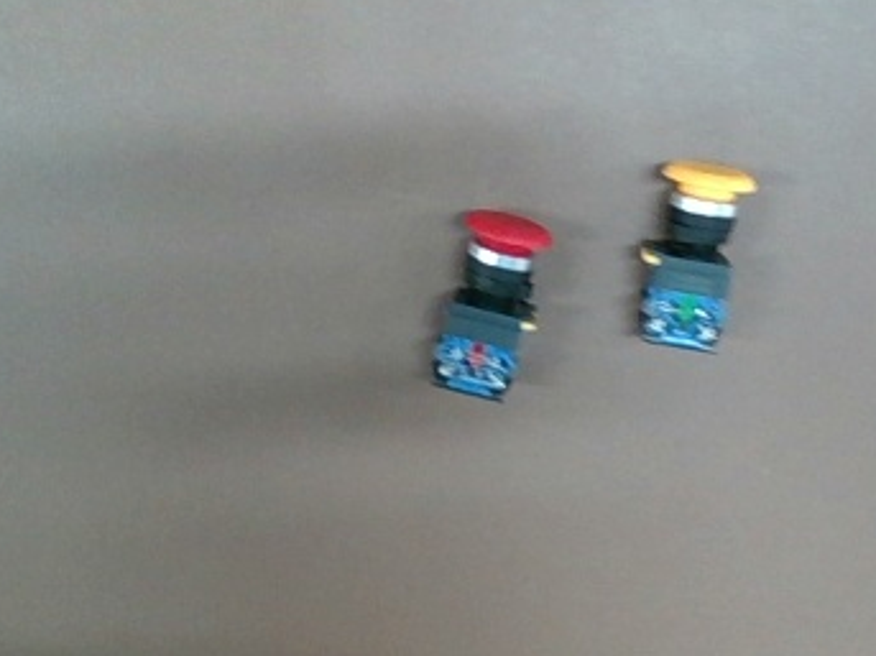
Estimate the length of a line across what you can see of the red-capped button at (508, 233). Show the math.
Real span ≈ 3.6 cm
Edge pixels: (467, 220), (547, 246)
Span in pixels = √((547 - 467)² + (246 - 220)²) = 84 px
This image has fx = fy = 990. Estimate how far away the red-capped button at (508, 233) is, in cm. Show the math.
Distance from the camera = focal length × real span / span in pixels = 990 × 3.6 / 84 = 42.4 cm
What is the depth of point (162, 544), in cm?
48.0
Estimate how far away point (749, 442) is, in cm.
47.3
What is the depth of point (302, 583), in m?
0.488
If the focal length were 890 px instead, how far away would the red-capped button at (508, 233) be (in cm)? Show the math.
Distance from the camera = focal length × real span / span in pixels = 890 × 3.6 / 84 = 38.1 cm
